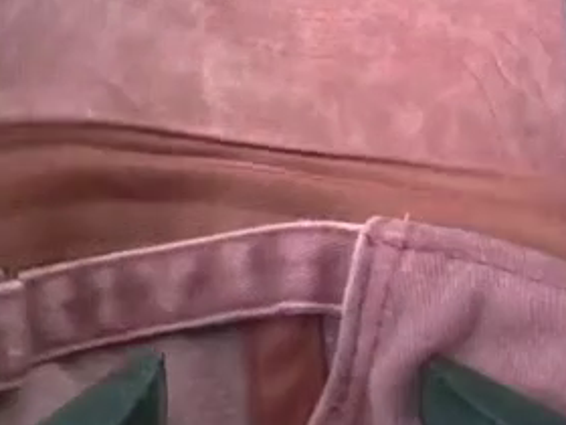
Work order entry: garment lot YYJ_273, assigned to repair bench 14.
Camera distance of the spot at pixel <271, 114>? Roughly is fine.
0.15 m
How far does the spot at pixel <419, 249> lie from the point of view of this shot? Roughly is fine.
0.11 m
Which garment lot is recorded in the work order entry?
The garment lot recorded is YYJ_273.
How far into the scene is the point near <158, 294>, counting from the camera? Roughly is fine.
0.12 m
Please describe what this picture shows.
The picture shows a close view of pinkish-purple stitched fabric with a narrow band, lying by a reddish-brown strip and a mottled pink surface, with two dark gripper tips at the bottom edge.
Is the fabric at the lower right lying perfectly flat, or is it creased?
The fabric at the lower right is creased.
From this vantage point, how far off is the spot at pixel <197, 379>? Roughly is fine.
0.11 m
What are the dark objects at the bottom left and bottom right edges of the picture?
They appear to be the tips of the gripper's fingers.
